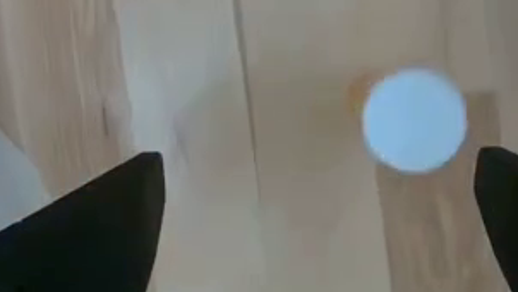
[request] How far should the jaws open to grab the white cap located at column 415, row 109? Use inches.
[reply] about 1.0in
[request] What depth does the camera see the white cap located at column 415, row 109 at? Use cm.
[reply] about 13.9cm
